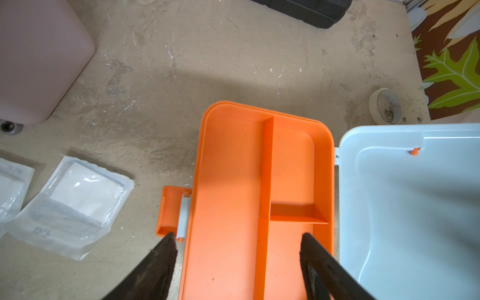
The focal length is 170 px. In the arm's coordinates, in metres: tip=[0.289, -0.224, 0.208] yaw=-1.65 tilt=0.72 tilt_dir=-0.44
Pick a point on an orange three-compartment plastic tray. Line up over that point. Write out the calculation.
Orange three-compartment plastic tray: at (233, 169)
Where the gripper would land: (215, 216)
Gap right in the image ~ 0.018 m
Gap up in the image ~ 0.046 m
Image right, in the arm's axes = (cos(yaw), sin(yaw)) = (cos(-1.65), sin(-1.65)) = (-0.079, -0.997)
Image up, in the arm's axes = (-sin(yaw), cos(yaw)) = (0.997, -0.079)
Move = gap right * image right + gap up * image up = 0.018 * (-0.079, -0.997) + 0.046 * (0.997, -0.079) = (0.044, -0.022) m
Goal = tip + move = (0.289, -0.224) + (0.044, -0.022) = (0.333, -0.246) m
Distance to move = sqrt(0.044**2 + (-0.022)**2) = 0.049 m
Lined up to begin with (within 0.02 m)? 0.049 >= 0.02, so no
